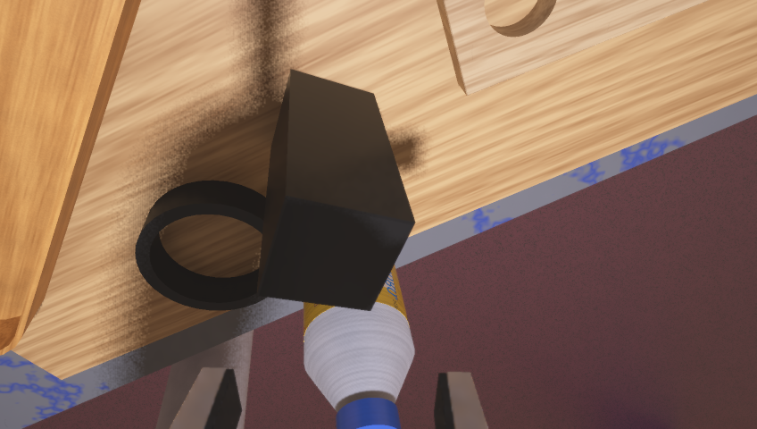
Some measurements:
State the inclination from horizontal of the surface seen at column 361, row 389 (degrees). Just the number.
60
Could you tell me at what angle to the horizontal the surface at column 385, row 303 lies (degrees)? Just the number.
89
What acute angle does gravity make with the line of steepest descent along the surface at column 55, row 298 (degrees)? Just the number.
90
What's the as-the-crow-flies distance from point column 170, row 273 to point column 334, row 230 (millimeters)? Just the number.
190
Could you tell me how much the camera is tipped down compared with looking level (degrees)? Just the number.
52
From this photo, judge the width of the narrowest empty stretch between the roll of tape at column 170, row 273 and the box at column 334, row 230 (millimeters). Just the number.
33
